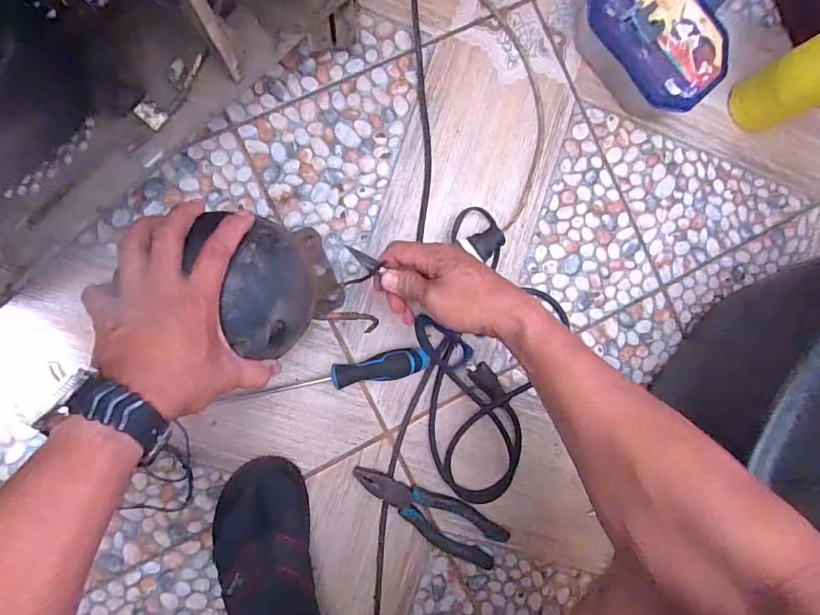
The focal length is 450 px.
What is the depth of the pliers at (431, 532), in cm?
53.8
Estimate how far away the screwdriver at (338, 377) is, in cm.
51.9
